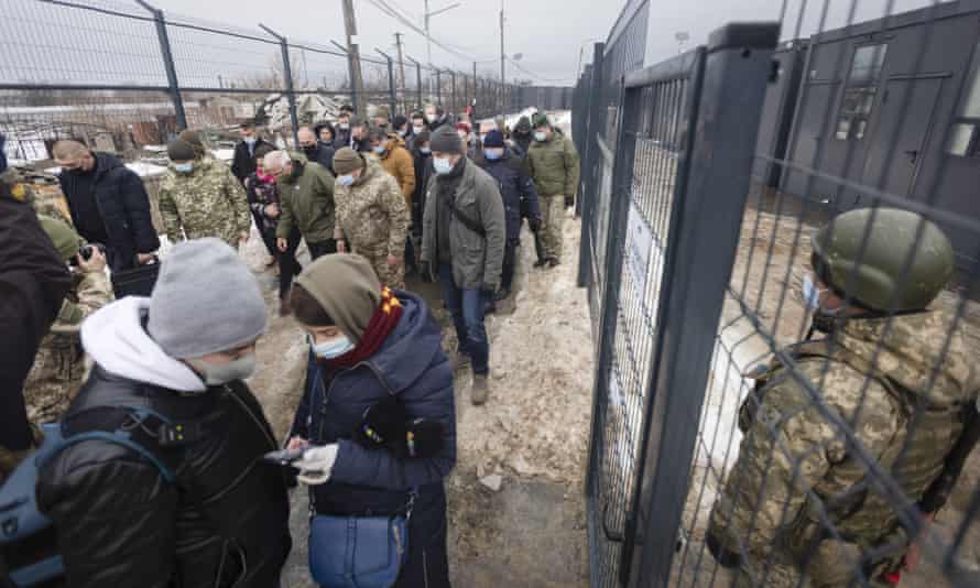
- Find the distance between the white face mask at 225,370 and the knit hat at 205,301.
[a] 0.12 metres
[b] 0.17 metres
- [b]
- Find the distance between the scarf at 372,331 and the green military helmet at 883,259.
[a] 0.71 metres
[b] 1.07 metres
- [b]
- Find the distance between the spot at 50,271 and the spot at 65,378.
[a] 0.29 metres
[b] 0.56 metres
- [b]
